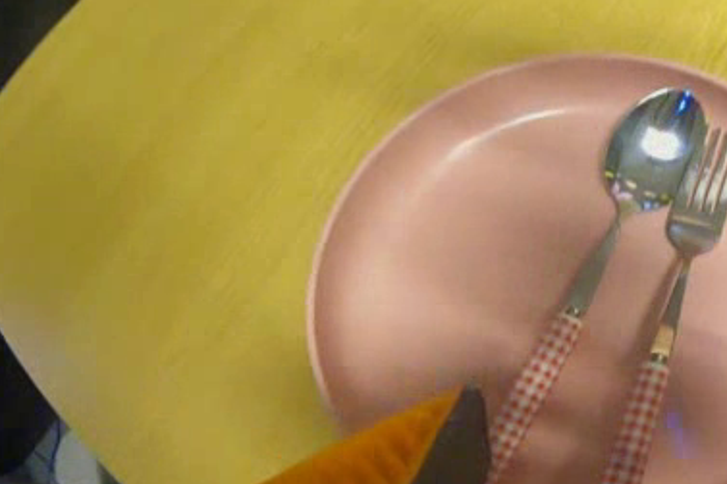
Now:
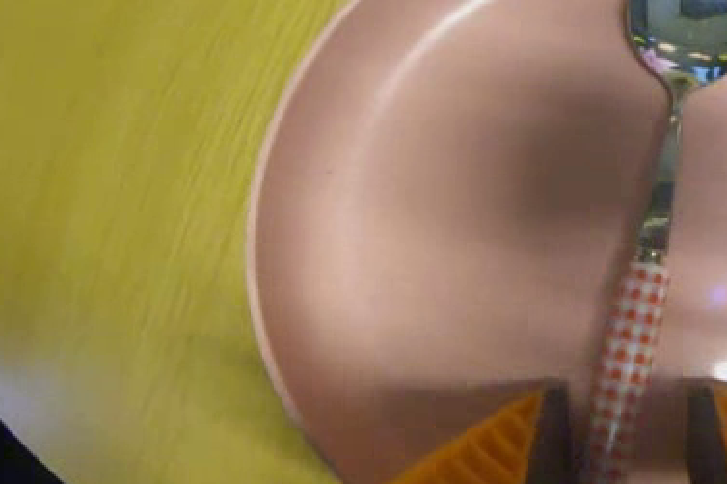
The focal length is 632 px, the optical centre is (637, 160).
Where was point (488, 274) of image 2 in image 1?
[469, 318]
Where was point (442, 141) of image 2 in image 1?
[457, 223]
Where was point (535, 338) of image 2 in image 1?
[491, 366]
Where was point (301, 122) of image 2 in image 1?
[365, 192]
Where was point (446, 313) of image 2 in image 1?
[434, 339]
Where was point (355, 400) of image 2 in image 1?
[356, 386]
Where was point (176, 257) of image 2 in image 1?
[232, 265]
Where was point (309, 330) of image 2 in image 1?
[336, 332]
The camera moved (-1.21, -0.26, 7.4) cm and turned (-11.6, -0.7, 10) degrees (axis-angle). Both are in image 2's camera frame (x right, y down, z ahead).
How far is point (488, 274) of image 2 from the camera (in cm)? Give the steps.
Same point in image 1: (469, 318)
Lens distortion: too large to triangulate
Depth by eye ≈ 15.2 cm
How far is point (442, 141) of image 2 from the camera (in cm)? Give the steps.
Same point in image 1: (457, 223)
Lens distortion: too large to triangulate
Depth by eye ≈ 16.1 cm
